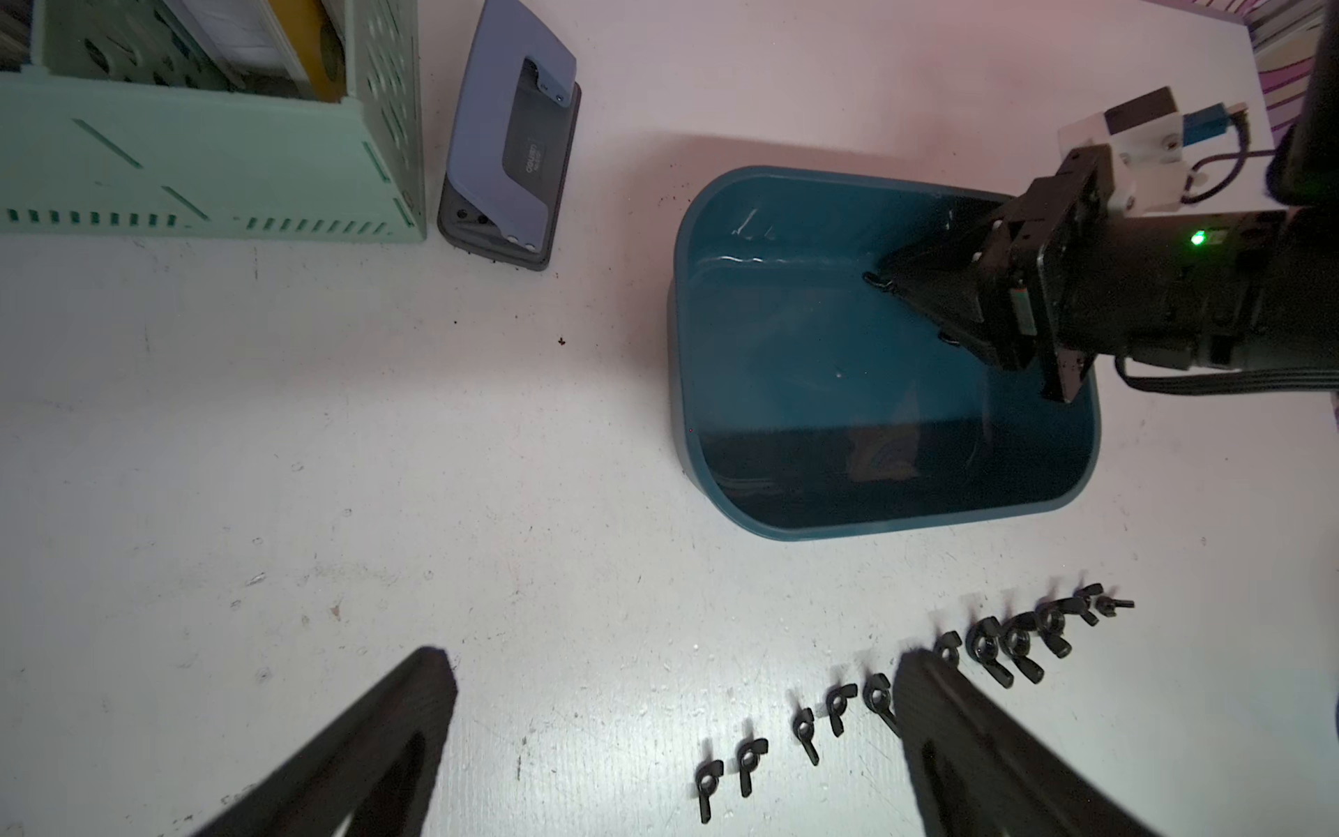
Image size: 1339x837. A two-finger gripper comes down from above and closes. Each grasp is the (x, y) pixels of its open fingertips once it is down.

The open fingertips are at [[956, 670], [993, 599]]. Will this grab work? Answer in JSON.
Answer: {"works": true}

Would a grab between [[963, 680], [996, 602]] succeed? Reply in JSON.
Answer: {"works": true}

